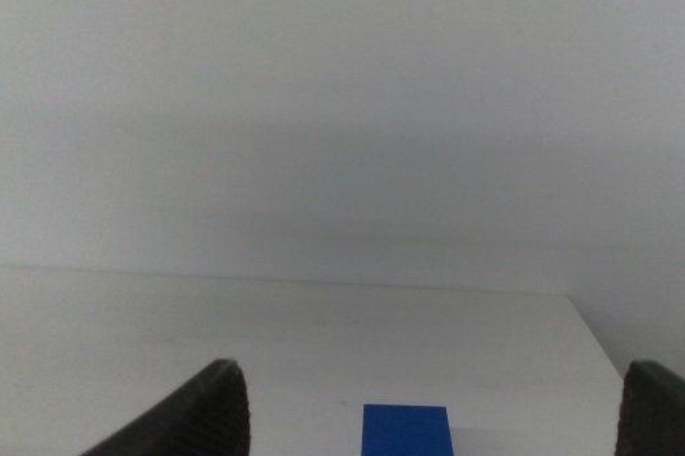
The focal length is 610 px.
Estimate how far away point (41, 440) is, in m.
0.391
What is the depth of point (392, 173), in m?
0.639
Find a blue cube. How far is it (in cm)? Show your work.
Pixel: (407, 452)
Opposite edges: (362, 443), (451, 443)
Apparent size = 451 − 362 = 89 px
Physical size ≈ 4.9 cm
Depth = focal length × physical size ÷ apparent size = 610 × 4.9 ÷ 89 = 33.6 cm
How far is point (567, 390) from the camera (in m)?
0.496
